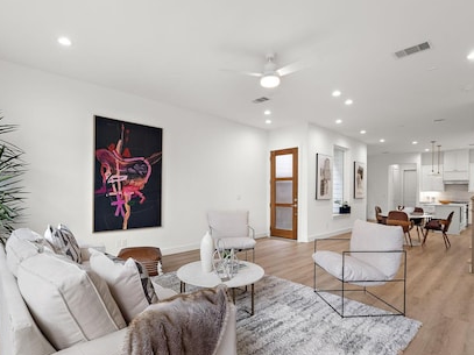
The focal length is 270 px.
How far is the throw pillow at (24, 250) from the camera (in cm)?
178.8
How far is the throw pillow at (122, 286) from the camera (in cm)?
137.2
